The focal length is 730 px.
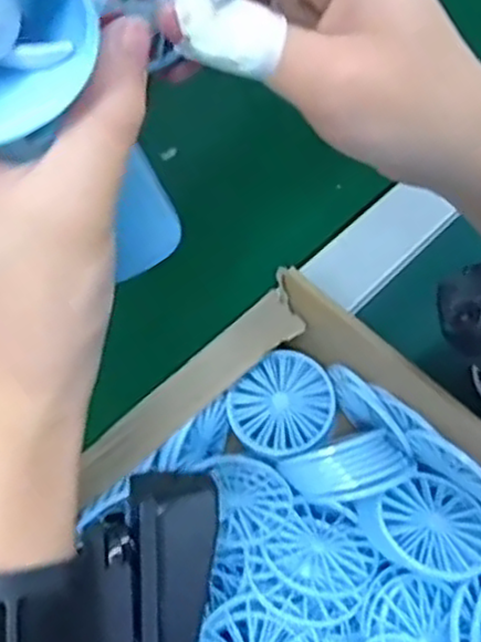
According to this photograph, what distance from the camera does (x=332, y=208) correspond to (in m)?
0.33

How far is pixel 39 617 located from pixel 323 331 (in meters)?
0.18

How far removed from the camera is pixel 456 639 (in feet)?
0.95

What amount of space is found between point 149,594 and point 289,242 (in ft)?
0.53

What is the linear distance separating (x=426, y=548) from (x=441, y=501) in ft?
0.07

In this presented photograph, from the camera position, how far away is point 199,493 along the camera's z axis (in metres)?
0.25

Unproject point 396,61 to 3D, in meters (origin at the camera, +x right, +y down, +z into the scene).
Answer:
(0.045, -0.075, 0.201)

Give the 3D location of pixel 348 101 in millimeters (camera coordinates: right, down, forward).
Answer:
(32, -64, 205)

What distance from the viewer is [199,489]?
25.3cm

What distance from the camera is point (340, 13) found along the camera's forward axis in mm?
201

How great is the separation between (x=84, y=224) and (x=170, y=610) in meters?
0.13

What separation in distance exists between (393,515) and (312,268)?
0.610 feet

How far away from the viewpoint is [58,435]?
0.21 metres

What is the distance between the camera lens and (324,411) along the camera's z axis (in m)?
0.35

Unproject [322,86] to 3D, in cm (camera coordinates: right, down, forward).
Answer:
(2.3, -6.7, 20.2)

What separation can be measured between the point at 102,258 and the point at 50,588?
90 mm

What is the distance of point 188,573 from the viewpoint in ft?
0.82

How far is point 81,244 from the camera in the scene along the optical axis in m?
0.19
